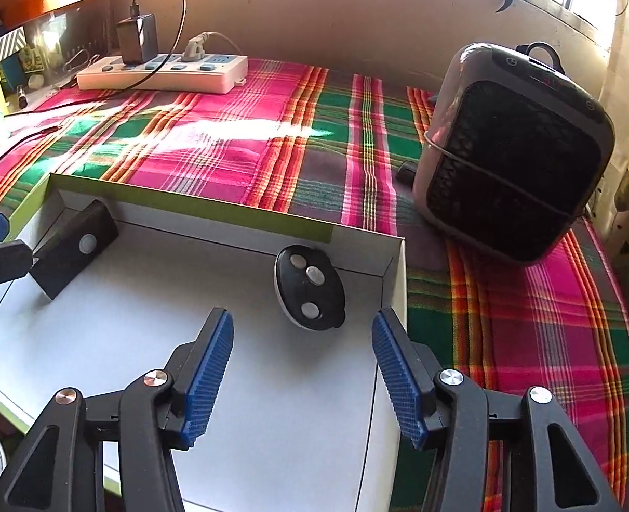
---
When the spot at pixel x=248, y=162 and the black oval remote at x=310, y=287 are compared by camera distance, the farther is the spot at pixel x=248, y=162.
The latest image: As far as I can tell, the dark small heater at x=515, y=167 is 6 in from the camera.
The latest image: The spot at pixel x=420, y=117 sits 13 in from the camera.
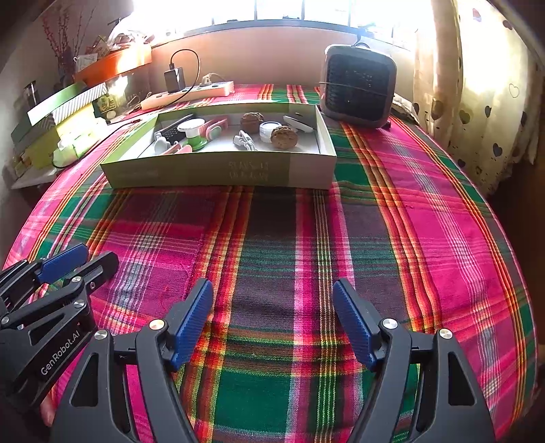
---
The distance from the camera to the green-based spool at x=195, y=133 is 9 in.
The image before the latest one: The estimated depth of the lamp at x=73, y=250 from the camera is 6 in.
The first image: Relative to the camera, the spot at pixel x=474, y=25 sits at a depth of 13 in.
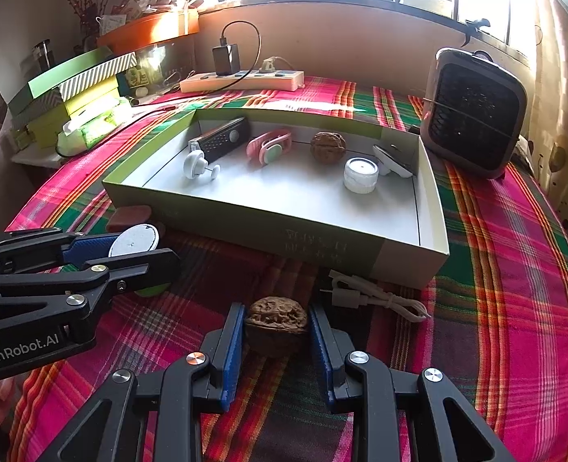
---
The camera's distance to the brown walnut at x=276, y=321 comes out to 4 in.
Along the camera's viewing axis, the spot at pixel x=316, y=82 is 18 in out.
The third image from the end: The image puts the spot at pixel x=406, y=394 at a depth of 3 in.
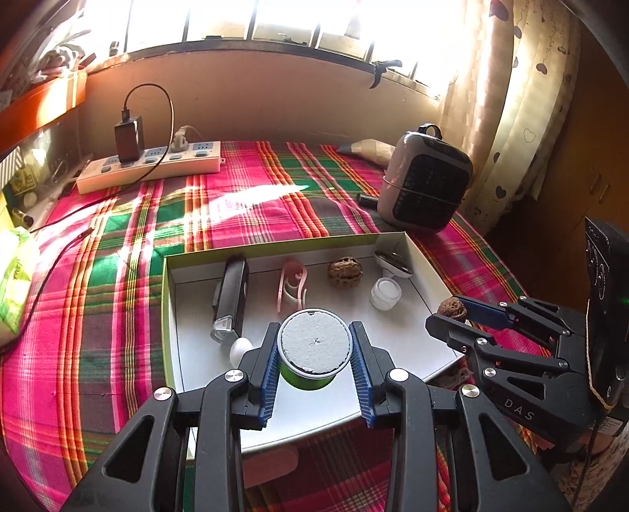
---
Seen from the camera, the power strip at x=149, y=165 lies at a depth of 11 in.
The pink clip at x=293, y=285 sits 8 in from the camera.
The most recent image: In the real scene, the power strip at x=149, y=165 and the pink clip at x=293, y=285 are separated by 11 in, point to point.
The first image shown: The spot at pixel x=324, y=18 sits 15 in from the camera.
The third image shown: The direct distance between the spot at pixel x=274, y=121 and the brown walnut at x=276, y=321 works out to 8 in.
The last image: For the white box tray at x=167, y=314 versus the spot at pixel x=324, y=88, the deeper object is the spot at pixel x=324, y=88.
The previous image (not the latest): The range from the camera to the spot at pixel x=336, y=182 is 8 in.
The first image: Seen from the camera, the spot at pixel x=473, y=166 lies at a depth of 7 in.
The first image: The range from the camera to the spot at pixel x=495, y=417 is 3 in.
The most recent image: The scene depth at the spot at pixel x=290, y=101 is 17 in.
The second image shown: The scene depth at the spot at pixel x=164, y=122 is 11 in.
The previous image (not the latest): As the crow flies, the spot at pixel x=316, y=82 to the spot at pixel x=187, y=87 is 11 in.
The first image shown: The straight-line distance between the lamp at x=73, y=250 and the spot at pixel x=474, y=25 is 21 in.
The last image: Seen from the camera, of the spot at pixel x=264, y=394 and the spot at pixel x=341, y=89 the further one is the spot at pixel x=341, y=89.
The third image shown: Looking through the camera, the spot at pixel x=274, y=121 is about 9 in away.
